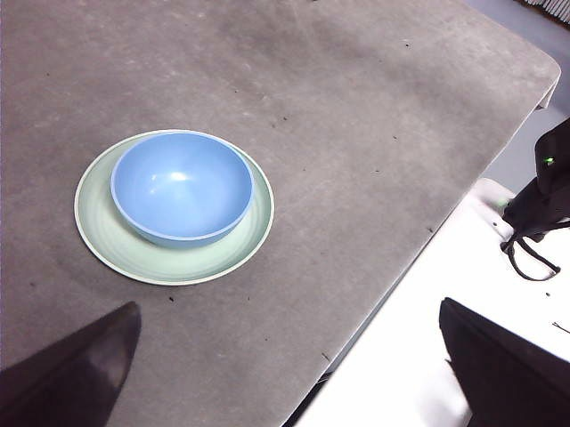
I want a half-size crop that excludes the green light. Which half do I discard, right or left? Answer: right
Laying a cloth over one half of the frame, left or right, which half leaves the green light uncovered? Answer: left
